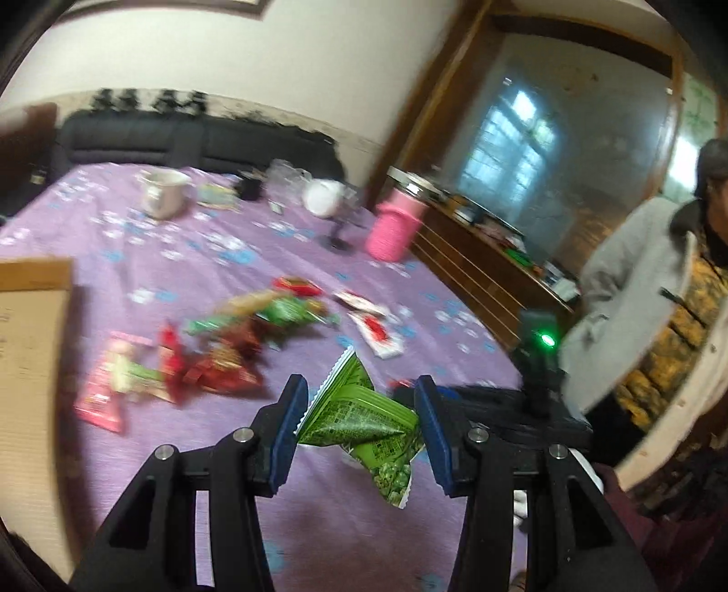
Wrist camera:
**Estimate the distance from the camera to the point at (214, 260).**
32.8 cm.

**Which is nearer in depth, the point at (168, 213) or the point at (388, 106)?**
The point at (168, 213).

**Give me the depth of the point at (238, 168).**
123.6 cm.

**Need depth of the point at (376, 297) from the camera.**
43.0 cm.

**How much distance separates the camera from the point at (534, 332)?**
16.9 cm.

